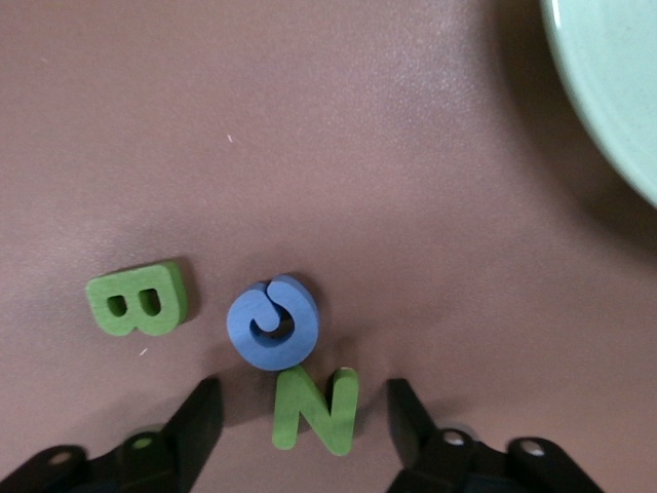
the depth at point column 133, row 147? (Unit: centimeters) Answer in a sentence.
The range from the camera to point column 133, row 147 is 13.5 centimeters.
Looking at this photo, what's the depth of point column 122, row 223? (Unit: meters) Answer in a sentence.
The estimated depth of point column 122, row 223 from the camera is 0.140 meters.
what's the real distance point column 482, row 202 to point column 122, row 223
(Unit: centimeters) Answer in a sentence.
The actual distance between point column 482, row 202 and point column 122, row 223 is close to 12.6 centimeters.
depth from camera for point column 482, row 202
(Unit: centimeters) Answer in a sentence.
Point column 482, row 202 appears at a camera distance of 13.4 centimeters.
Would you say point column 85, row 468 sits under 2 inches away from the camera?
no
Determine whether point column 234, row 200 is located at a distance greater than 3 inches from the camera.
yes
